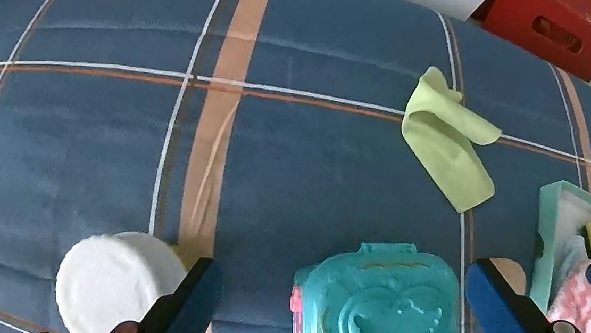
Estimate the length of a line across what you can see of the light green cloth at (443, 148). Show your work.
Physical span ≈ 6.2 cm
Opposite edges: (424, 168), (478, 114)
Span in pixels = √((478 - 424)² + (168 - 114)²) = 76 px
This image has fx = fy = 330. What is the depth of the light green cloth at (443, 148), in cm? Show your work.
Distance = focal length × physical span / span in pixels = 330 × 6.2 / 76 = 26.9 cm
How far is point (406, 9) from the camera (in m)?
0.321
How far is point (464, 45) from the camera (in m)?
0.330
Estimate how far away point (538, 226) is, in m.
0.285
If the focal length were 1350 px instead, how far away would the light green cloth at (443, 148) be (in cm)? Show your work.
Distance = focal length × physical span / span in pixels = 1350 × 6.2 / 76 = 110.1 cm
